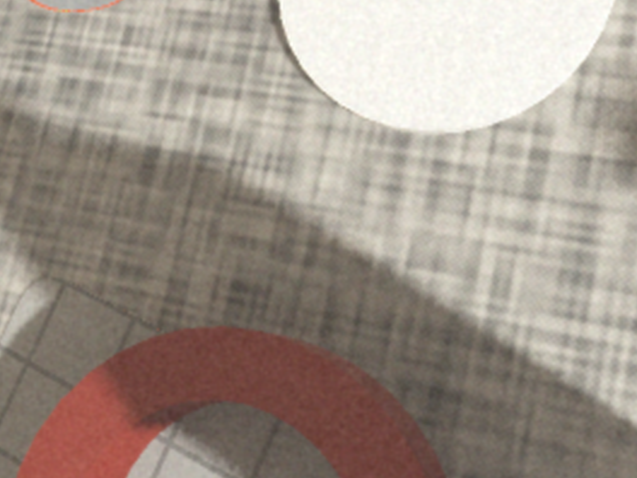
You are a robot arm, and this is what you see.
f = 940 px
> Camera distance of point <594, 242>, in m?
0.23 meters
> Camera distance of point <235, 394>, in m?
0.22 meters
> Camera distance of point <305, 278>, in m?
0.25 meters
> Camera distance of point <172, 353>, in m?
0.23 meters
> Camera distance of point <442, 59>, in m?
0.24 meters
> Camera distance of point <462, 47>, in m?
0.24 meters
